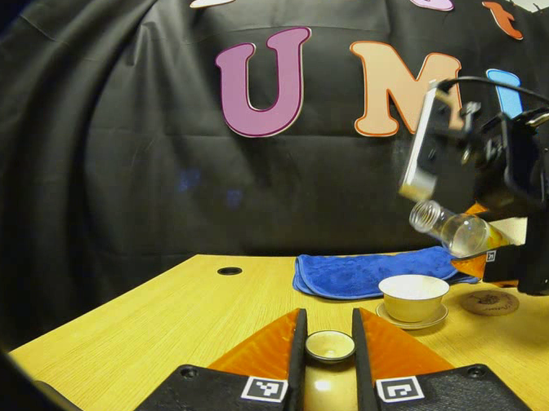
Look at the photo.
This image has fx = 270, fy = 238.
> 63 cm: is the cup seen at (412, 297) farther than that from the camera?
no
> The coaster seen at (488, 302) is less than 50 cm from camera, true?
yes
> What's the distance to the table seen at (151, 323) from the camera position? Tell me briefly.
Depth: 28.6 cm.
> Is distance camera to point (267, 257) smaller than 100 cm?
yes
